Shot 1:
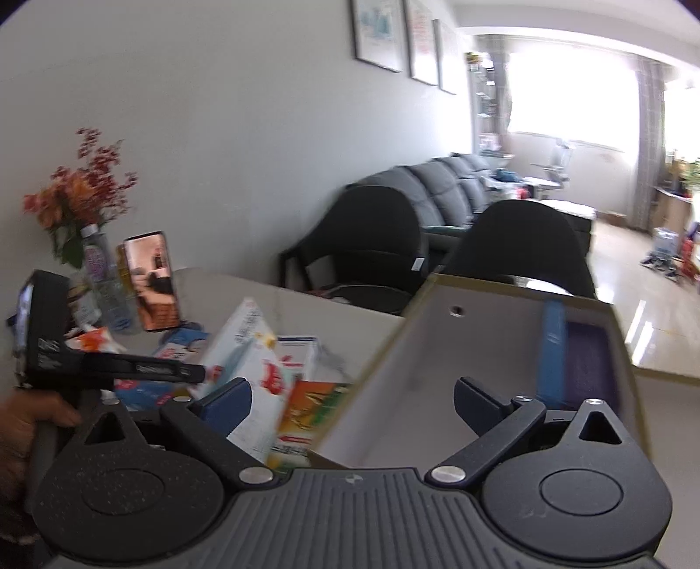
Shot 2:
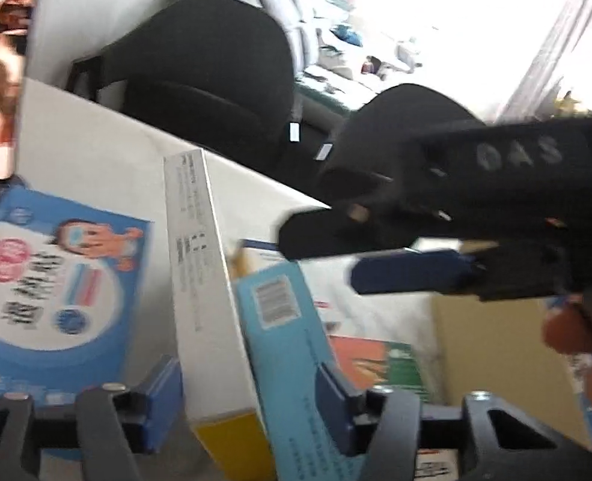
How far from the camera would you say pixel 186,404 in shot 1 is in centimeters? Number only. 8.6
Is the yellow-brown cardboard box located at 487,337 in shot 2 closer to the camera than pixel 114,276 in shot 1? Yep.
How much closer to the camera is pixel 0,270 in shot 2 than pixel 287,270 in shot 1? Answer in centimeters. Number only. 97.4
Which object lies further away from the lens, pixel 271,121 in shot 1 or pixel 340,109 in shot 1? pixel 340,109 in shot 1
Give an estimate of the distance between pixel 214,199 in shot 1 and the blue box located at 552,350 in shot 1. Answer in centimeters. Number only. 93.5
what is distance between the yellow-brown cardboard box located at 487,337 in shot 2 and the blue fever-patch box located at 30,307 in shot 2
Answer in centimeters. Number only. 30.4
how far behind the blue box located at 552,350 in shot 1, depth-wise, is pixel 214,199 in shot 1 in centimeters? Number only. 61.7
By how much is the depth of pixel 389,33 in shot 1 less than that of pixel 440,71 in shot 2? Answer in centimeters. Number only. 285.2
